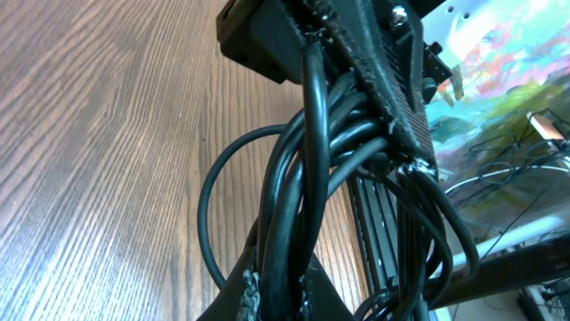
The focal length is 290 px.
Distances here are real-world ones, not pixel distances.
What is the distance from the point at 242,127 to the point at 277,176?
0.946 feet

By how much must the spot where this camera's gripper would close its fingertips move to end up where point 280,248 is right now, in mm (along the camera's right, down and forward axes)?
(0, -12, -22)

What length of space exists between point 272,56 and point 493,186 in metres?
1.46

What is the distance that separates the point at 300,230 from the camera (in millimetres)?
78

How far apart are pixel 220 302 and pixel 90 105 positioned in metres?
0.30

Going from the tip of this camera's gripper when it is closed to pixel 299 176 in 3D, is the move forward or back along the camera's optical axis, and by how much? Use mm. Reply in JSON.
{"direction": "back", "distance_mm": 19}

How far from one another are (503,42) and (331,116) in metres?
1.19

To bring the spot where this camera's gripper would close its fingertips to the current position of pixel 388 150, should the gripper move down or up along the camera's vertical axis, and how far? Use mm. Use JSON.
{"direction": "up", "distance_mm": 37}

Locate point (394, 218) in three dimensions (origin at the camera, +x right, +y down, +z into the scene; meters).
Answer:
(0.137, 0.072, 0.364)

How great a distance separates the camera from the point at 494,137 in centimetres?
126.5

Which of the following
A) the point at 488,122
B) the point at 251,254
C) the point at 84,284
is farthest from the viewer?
the point at 488,122

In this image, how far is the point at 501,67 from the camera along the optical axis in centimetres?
102.5

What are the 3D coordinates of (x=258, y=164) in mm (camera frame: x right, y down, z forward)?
(-32, 4, 338)

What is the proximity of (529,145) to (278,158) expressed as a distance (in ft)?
4.69

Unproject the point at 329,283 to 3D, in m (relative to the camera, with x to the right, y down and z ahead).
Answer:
(0.011, 0.029, 0.069)

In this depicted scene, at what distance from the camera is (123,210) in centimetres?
24.1

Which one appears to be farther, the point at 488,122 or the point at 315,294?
the point at 488,122

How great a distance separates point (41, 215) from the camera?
21.3 centimetres

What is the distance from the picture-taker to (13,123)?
24.1 cm

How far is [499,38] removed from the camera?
954 mm

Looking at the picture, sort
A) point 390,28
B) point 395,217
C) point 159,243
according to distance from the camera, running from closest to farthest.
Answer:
point 390,28, point 159,243, point 395,217

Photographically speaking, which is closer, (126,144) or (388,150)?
(388,150)

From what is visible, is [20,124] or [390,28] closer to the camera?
[390,28]

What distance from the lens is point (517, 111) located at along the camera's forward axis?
1159mm

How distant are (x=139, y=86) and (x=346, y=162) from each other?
12.14 inches

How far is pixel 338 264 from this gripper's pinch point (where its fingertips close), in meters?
0.23

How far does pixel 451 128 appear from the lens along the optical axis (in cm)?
125.3
